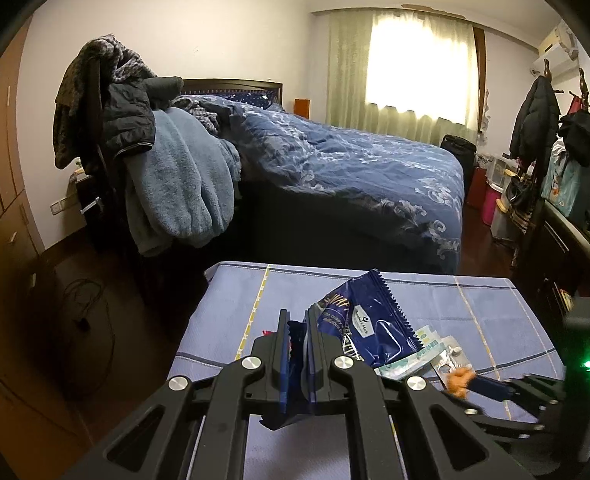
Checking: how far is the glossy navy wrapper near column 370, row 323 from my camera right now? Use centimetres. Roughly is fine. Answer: about 15 centimetres
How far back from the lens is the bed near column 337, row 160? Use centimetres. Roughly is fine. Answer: about 68 centimetres
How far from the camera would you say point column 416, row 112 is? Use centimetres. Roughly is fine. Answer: about 240 centimetres
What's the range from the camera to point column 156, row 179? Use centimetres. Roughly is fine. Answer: about 43 centimetres
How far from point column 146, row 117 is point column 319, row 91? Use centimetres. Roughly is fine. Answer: about 330 centimetres
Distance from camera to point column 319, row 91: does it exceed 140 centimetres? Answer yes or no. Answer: yes
